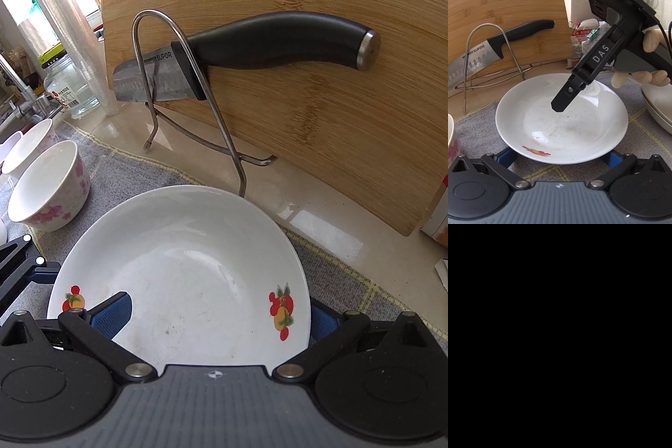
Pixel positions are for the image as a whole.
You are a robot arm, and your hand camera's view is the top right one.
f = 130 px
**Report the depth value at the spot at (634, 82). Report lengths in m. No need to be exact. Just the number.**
0.30

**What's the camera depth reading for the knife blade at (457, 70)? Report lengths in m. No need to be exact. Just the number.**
0.17

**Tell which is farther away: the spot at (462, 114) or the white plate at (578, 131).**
spot at (462, 114)

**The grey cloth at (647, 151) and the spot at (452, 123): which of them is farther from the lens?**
grey cloth at (647, 151)

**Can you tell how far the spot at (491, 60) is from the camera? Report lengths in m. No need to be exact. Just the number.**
0.20

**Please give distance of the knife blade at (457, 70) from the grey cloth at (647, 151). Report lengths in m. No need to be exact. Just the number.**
0.34

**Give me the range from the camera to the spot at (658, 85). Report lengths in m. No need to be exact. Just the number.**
0.15

